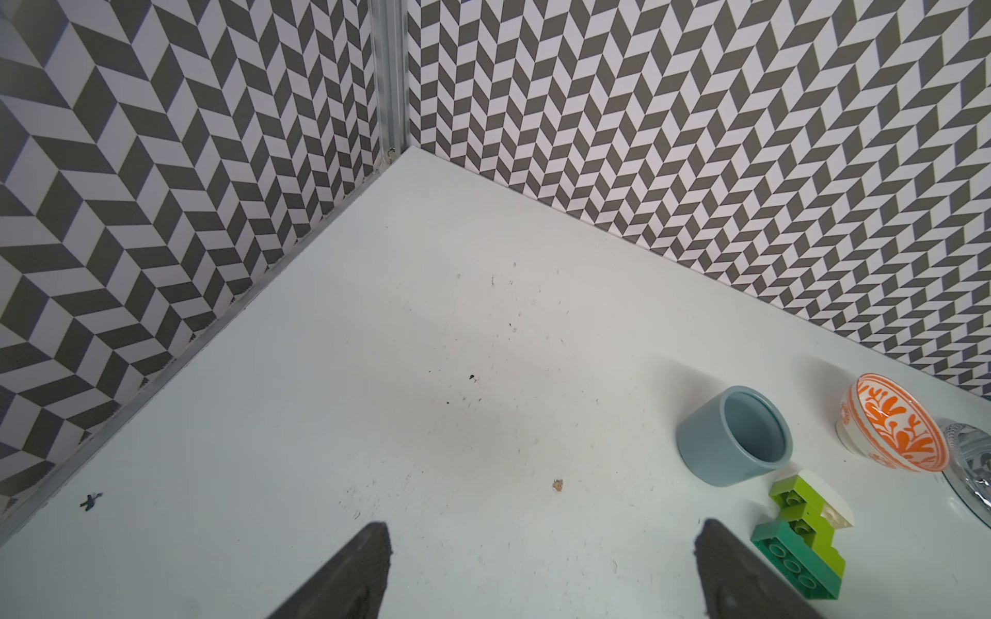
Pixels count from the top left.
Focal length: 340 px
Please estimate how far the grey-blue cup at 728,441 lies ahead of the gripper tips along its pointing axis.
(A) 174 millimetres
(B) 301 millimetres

A

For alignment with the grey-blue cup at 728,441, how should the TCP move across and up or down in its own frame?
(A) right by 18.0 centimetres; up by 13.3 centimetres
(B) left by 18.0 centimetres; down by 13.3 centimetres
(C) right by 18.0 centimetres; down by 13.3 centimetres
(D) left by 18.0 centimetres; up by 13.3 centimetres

C

